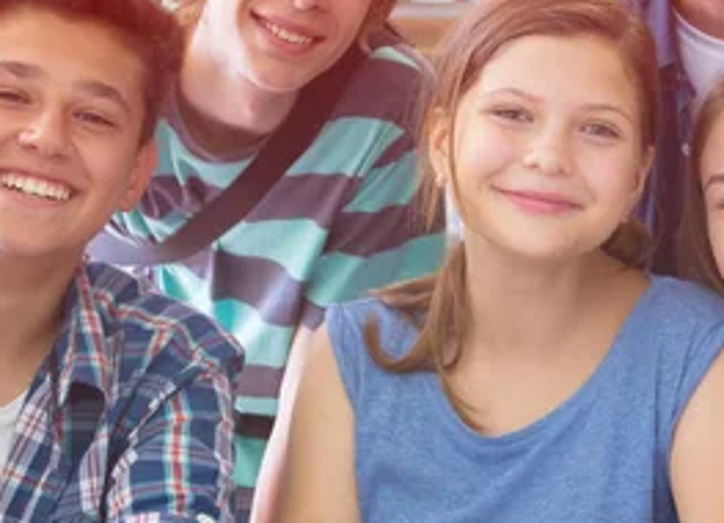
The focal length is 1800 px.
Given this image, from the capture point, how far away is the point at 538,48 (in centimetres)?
172

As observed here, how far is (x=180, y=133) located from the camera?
2125mm

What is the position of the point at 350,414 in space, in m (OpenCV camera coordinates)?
(-0.01, 0.14, 1.67)

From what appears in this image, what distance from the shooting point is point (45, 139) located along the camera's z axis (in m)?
1.68

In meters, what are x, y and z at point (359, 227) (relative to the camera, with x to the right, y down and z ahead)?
(0.00, -0.04, 2.14)

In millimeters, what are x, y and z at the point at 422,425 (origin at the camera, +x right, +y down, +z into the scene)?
(56, 151, 1660)

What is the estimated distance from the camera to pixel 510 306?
1721mm

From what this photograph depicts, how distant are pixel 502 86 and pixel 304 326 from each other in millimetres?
532

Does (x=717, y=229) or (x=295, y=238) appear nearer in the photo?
(x=717, y=229)

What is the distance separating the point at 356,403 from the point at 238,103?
563 millimetres

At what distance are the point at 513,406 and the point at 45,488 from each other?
17.1 inches

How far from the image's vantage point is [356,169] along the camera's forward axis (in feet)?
7.01

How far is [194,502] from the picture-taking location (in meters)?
1.56

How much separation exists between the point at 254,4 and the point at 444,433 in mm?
661

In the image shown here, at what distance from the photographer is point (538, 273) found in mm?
1718

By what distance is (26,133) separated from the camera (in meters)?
1.69

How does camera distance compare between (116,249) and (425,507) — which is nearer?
(425,507)

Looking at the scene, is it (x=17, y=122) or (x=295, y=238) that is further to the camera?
(x=295, y=238)

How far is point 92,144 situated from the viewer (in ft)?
5.60

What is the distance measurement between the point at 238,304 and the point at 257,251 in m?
0.07

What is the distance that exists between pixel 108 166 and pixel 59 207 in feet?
0.21
